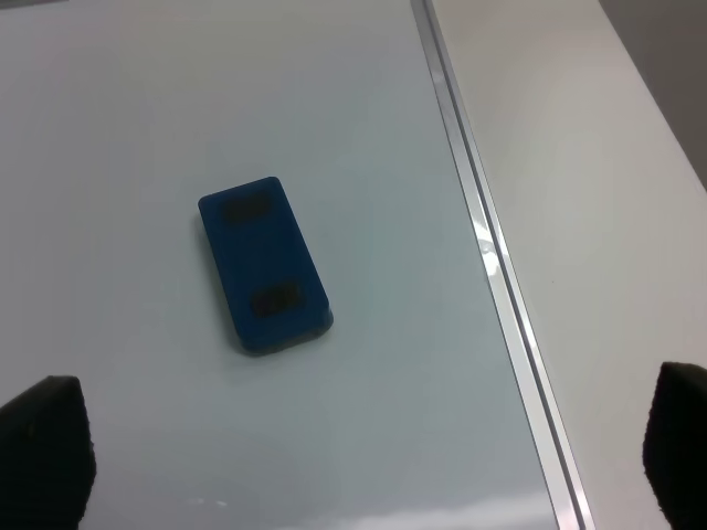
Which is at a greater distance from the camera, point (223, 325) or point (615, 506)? Point (223, 325).
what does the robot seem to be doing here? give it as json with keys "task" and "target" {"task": "reaching to pick up an object", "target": "blue block"}
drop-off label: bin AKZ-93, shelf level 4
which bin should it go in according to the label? AKZ-93
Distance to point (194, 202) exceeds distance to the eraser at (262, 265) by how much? Approximately 71 millimeters.
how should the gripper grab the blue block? pinch it gently across its narrower sides
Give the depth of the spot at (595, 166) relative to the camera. Approximately 466 millimeters.
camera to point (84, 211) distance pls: Approximately 470 millimeters.
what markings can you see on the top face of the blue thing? two dark rectangular patches
